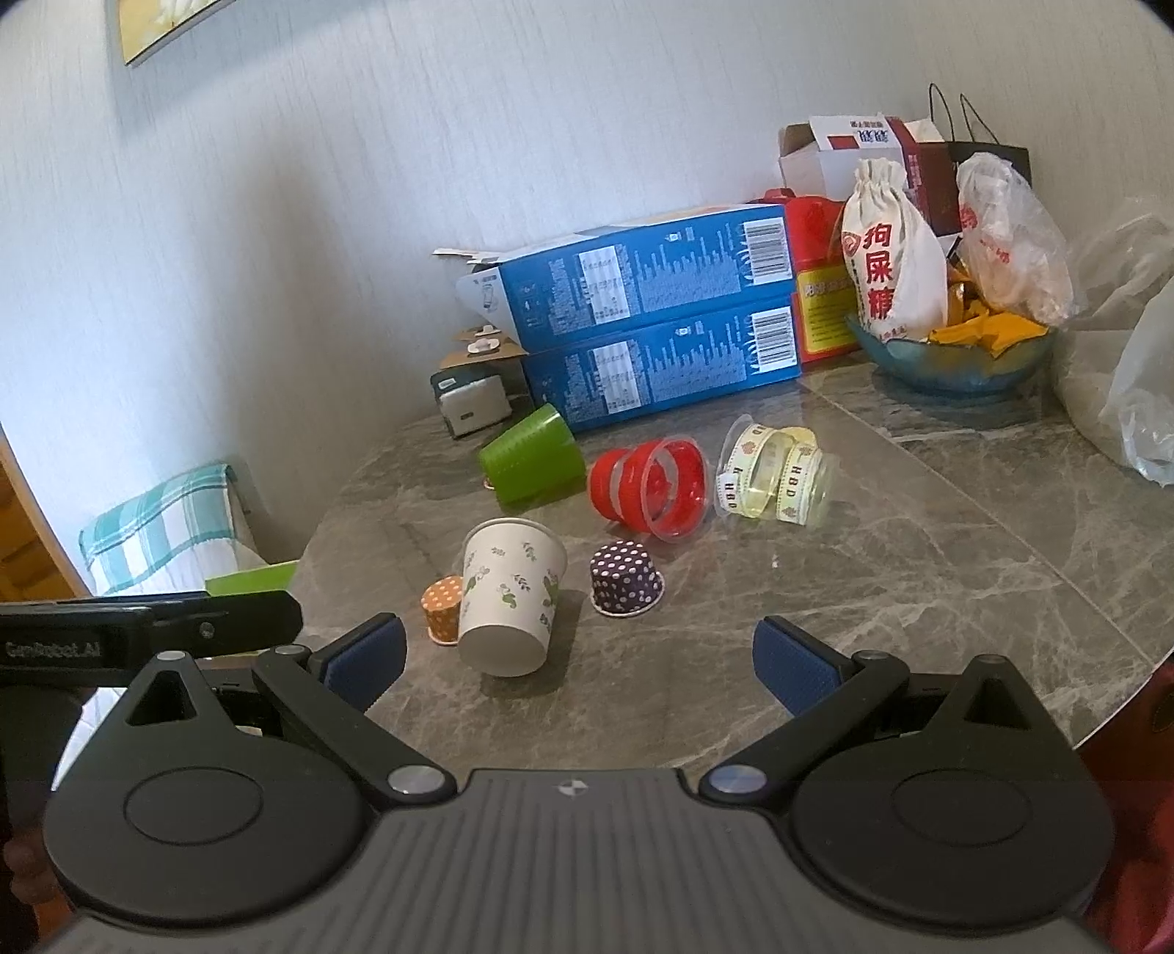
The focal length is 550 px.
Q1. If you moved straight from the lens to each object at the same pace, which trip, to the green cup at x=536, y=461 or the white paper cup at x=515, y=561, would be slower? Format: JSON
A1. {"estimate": "the green cup"}

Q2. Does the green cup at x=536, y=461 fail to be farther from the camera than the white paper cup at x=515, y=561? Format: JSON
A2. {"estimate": "no"}

